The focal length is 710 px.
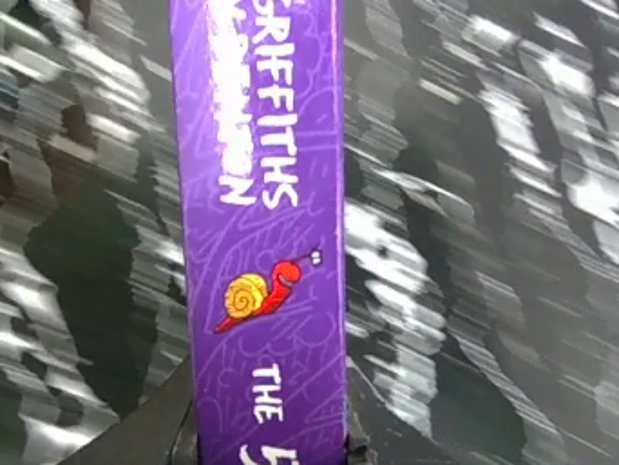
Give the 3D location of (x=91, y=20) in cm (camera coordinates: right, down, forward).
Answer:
(-10.8, -10.4, 35.4)

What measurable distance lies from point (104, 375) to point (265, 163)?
22.7 cm

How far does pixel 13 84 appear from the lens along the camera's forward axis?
33.1 cm

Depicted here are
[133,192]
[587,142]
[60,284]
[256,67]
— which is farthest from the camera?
[587,142]

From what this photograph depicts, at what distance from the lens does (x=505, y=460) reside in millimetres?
312

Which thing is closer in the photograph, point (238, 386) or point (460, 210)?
point (238, 386)

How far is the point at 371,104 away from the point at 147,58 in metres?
0.12

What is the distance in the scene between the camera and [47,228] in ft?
1.01

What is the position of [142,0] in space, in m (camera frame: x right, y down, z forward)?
(-0.085, -0.117, 0.365)

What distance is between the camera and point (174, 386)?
0.389ft

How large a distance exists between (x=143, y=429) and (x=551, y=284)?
292mm

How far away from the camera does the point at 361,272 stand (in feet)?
1.09

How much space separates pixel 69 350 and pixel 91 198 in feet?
0.23

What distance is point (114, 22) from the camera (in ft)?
1.17

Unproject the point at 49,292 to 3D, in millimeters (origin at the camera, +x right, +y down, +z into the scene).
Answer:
(-111, 26, 296)

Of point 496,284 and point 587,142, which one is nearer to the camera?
point 496,284

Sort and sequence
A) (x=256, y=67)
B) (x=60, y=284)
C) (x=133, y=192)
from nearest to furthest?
(x=256, y=67), (x=60, y=284), (x=133, y=192)

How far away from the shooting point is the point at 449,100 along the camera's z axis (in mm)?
383

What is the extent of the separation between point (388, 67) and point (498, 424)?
19.1cm

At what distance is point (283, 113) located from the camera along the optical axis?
0.280 ft

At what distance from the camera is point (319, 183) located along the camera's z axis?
0.283ft

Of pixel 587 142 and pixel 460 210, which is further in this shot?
pixel 587 142

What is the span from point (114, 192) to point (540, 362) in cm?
21.4
